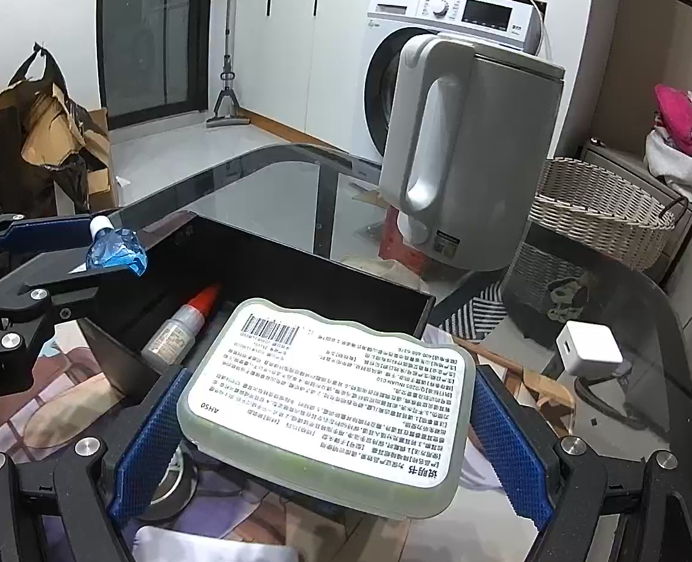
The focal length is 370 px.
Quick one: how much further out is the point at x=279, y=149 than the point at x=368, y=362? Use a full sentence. Relative to the point at x=368, y=362, the point at x=279, y=149 is further back by 48 centimeters.
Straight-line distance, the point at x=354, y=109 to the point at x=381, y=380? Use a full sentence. In the real scene, the point at x=354, y=109 and the point at x=381, y=380 are separated by 138 centimeters, point to point.
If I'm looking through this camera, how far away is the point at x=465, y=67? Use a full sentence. The range from the camera to the point at x=465, y=67 is 26 centimeters.
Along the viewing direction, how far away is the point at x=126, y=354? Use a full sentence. Measured from the camera, the point at x=126, y=354 is 15 centimeters away.
